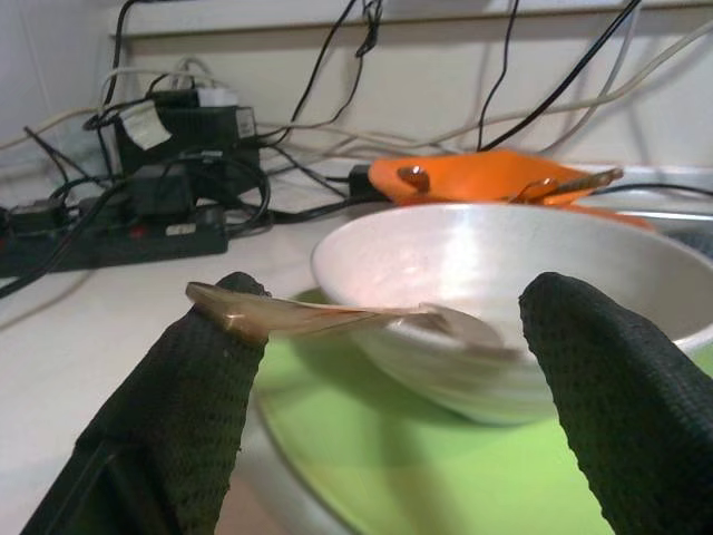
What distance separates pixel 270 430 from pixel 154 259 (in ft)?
0.822

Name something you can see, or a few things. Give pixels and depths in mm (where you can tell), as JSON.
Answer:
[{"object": "spoon", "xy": [335, 319]}, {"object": "power strip", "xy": [113, 239], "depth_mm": 369}]

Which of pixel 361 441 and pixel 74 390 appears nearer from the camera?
pixel 361 441

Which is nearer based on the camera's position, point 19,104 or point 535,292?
point 535,292

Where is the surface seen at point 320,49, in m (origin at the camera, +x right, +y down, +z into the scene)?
(-0.051, -0.287, 0.569)

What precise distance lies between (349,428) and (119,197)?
323 mm

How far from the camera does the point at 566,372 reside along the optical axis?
0.270 ft

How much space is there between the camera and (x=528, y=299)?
0.327ft

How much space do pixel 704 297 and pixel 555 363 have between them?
0.385ft

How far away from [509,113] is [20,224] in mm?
510

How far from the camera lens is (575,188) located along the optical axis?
0.264 meters

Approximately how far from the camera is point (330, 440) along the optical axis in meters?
0.172

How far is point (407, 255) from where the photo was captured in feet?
0.791

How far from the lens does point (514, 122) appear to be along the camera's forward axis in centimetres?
52.2

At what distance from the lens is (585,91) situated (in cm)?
50.2

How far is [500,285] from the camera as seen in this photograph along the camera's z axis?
24.1cm

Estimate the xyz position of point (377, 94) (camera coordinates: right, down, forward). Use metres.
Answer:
(0.023, -0.229, 0.570)

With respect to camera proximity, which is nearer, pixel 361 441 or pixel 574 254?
pixel 361 441
